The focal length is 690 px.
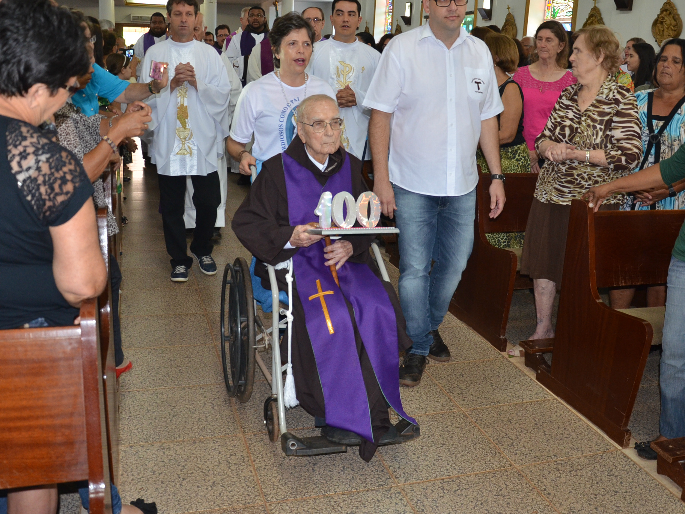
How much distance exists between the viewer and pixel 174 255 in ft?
15.4

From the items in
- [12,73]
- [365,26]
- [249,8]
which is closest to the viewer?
[12,73]

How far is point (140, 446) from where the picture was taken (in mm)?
2674

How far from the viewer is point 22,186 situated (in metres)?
1.32

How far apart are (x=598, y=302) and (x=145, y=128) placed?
6.36 feet

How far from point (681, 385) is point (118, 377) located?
7.86ft

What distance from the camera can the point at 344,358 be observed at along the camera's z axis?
253cm

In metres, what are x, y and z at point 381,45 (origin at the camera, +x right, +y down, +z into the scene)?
(0.44, -2.35, 7.54)

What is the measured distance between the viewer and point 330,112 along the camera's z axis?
2678 millimetres

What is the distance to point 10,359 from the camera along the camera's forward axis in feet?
4.32

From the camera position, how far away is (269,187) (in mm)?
2750

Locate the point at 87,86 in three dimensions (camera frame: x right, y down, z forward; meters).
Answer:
(-1.03, -0.69, 2.79)

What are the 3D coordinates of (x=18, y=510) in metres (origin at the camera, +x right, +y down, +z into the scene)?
(-0.79, 0.62, 1.73)

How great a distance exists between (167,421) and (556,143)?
2.10 metres

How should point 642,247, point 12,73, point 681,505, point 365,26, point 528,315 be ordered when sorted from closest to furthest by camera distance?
1. point 12,73
2. point 681,505
3. point 642,247
4. point 528,315
5. point 365,26

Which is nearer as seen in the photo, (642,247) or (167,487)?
(167,487)

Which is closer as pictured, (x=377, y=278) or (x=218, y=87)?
(x=377, y=278)

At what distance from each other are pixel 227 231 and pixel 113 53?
2.10 m

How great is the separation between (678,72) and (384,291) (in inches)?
73.8

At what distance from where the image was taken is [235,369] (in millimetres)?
2989

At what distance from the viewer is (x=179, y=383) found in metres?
3.21

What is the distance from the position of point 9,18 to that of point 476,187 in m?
2.68
